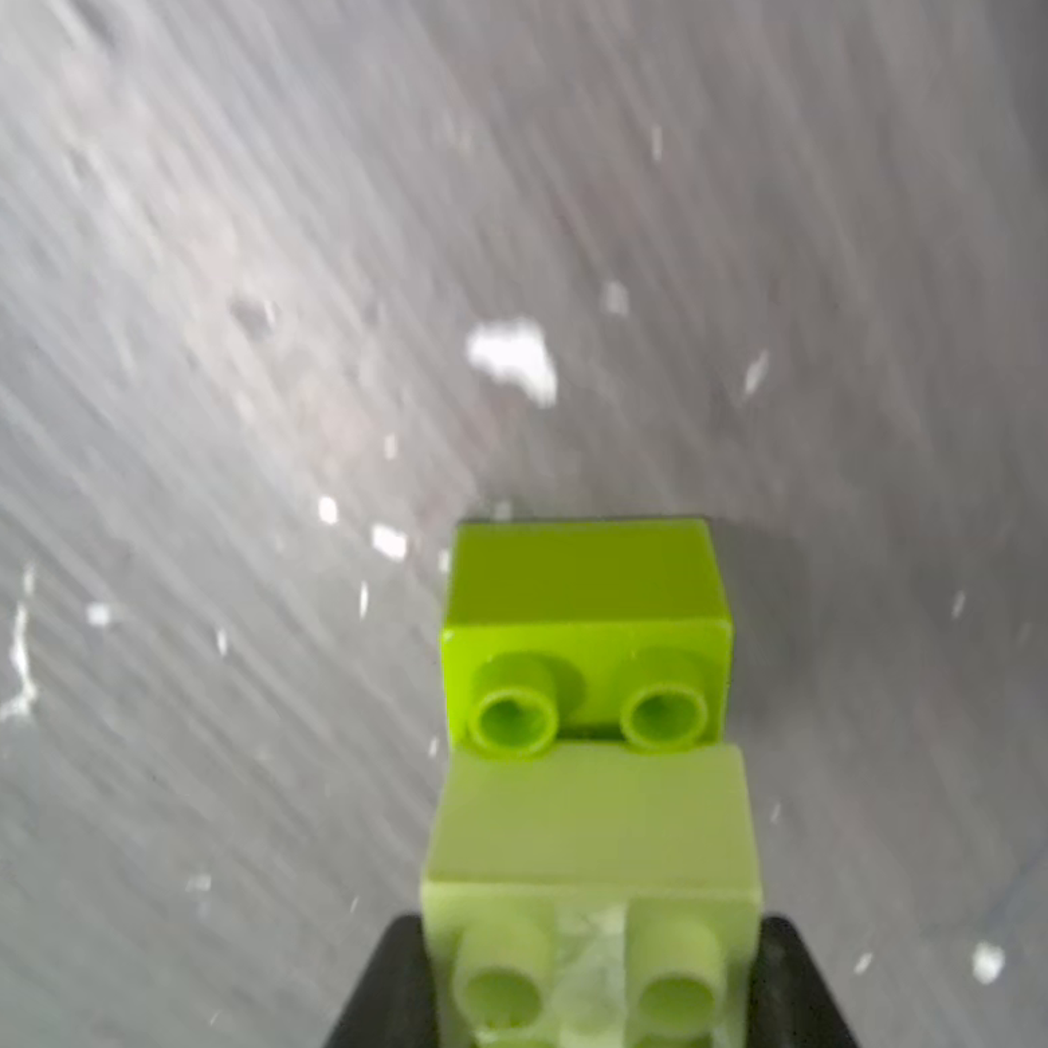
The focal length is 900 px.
Would you mind estimating how wide the green brick near (585, 638) is? Give it in m. No need to be exact.

0.03 meters.

I'd like the distance from the camera to the green brick near (585, 638). Give it in m. No need to be exact.

0.09 meters.

